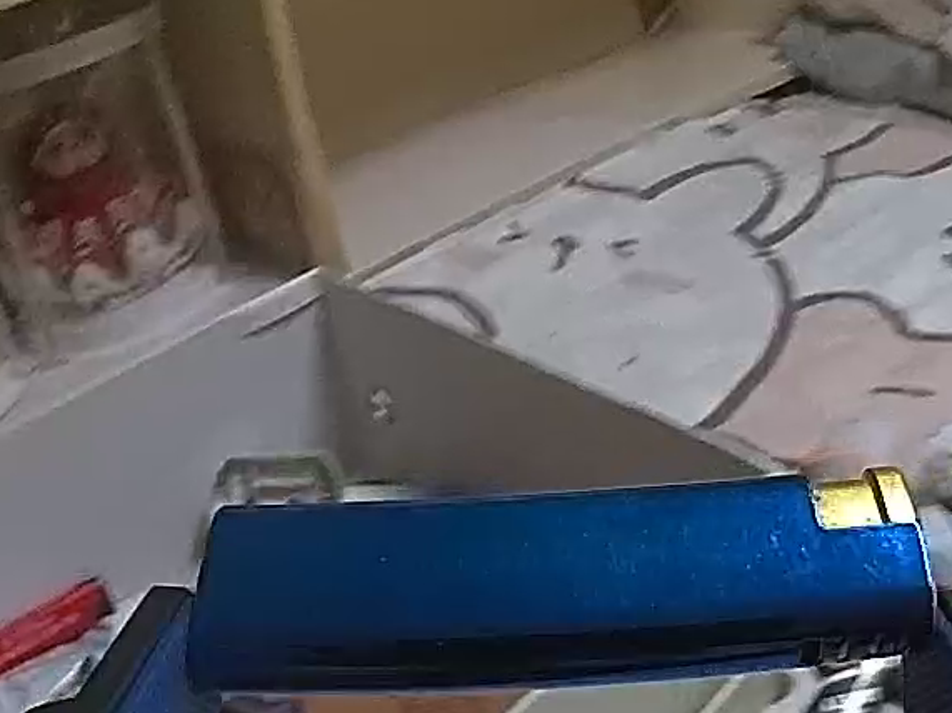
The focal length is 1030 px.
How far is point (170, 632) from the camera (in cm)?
9.9
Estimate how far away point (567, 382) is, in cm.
38.5
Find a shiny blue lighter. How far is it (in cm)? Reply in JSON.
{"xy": [756, 570], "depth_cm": 10.4}
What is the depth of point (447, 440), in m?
0.47
